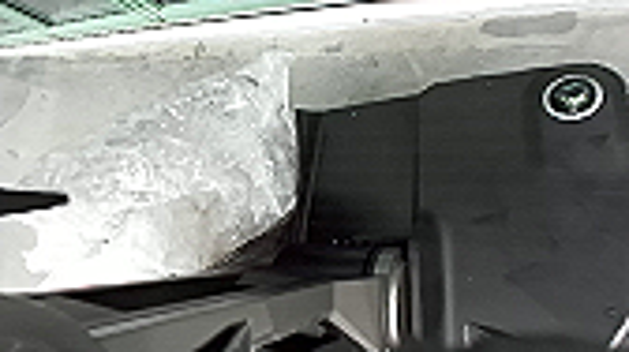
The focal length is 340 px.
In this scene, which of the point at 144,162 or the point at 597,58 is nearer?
the point at 144,162

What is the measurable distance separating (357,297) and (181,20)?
3.792 feet

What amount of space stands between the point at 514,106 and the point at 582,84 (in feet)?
0.227

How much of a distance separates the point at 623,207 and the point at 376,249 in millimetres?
260

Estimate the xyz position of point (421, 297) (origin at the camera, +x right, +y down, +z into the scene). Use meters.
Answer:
(0.127, 0.144, 0.398)

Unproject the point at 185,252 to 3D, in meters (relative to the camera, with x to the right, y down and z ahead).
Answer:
(-0.133, 0.080, 0.352)

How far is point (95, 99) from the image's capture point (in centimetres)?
139.1

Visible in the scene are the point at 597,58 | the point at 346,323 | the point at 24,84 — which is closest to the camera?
the point at 346,323

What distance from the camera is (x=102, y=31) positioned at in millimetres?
1418

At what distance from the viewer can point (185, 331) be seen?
17.0cm

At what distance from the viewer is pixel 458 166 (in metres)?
0.439

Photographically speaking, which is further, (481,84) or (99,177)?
(481,84)

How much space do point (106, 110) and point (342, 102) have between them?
1.029m

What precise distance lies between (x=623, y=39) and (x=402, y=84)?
1.259 ft

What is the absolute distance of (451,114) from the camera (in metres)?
0.461

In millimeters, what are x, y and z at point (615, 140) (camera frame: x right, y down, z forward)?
(329, -38, 367)

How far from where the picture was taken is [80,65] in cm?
152.2

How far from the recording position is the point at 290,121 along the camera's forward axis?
0.388 m

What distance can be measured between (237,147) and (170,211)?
0.093m

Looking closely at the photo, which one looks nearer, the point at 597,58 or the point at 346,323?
the point at 346,323

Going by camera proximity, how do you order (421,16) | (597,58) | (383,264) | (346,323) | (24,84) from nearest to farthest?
(346,323)
(383,264)
(597,58)
(421,16)
(24,84)

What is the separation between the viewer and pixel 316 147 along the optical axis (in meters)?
0.589

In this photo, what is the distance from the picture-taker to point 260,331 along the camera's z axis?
21.7 centimetres
